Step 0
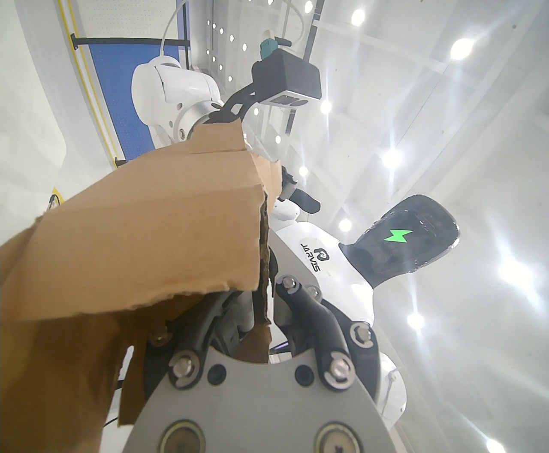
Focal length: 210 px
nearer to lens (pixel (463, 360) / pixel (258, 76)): pixel (258, 76)
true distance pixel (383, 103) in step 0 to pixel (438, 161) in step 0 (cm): 141
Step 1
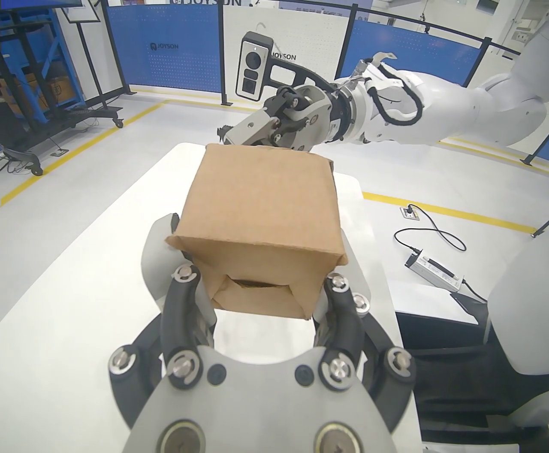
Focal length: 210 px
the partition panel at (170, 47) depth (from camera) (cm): 248
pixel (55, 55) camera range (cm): 190
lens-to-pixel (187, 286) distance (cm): 8
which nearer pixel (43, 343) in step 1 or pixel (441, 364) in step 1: pixel (43, 343) in step 1
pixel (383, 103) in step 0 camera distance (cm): 339
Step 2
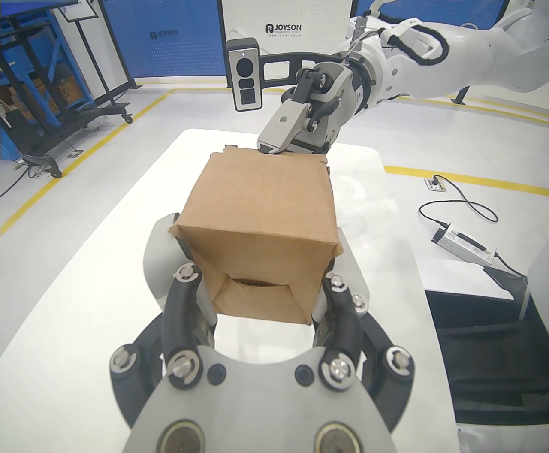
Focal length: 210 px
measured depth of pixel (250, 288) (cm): 12
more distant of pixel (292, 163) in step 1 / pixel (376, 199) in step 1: pixel (376, 199) in step 1
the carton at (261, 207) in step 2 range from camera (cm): 11
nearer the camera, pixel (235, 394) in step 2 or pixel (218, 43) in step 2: pixel (235, 394) in step 2
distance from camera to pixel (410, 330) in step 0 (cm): 332
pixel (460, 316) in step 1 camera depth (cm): 60
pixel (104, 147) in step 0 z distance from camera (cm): 260
